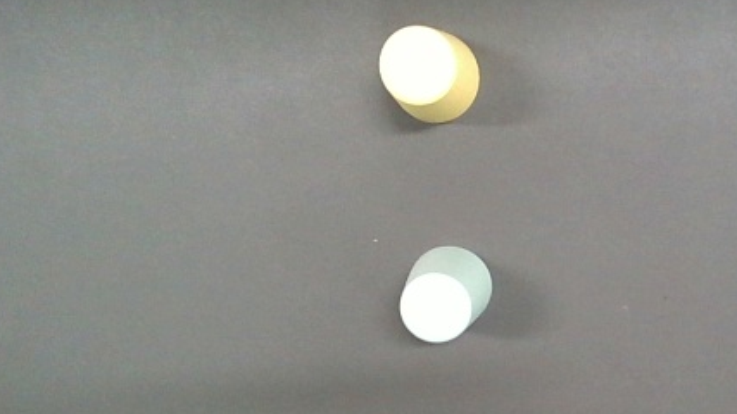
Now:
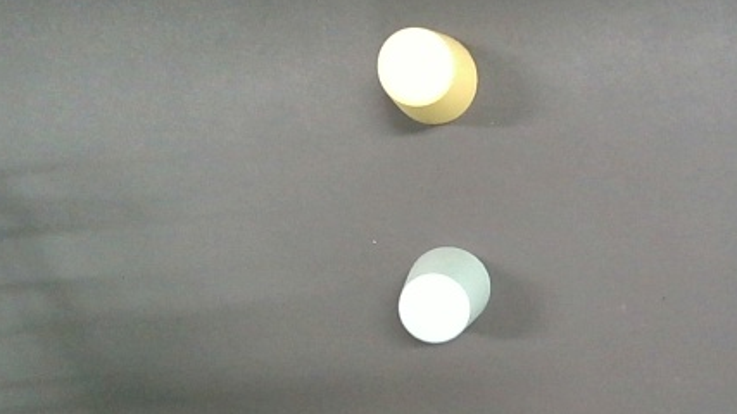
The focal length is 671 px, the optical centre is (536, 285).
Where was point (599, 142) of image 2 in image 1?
[602, 141]
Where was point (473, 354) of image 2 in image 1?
[474, 353]
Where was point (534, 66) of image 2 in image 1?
[536, 64]
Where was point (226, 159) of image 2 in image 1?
[227, 157]
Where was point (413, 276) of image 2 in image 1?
[414, 275]
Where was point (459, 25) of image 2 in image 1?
[462, 23]
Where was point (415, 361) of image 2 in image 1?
[416, 360]
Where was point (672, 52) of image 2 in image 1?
[675, 51]
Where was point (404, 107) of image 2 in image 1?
[406, 106]
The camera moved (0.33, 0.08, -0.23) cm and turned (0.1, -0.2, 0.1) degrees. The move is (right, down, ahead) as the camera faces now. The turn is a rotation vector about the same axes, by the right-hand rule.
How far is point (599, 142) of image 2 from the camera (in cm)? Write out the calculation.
Same point in image 1: (602, 141)
Lens distortion: small
With the camera's turn undone = (602, 141) rotated by (-0.1, 0.2, -0.1) degrees = (604, 142)
Parallax in x = 604 − 599 = 5 px, too small to triangulate
Depth ≈ 58.0 cm
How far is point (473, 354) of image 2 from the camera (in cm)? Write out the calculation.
Same point in image 1: (474, 353)
Lens distortion: small
With the camera's turn undone = (474, 353) rotated by (-0.1, 0.2, -0.1) degrees = (476, 354)
Parallax in x = 476 − 473 = 3 px, too small to triangulate
Depth ≈ 61.9 cm
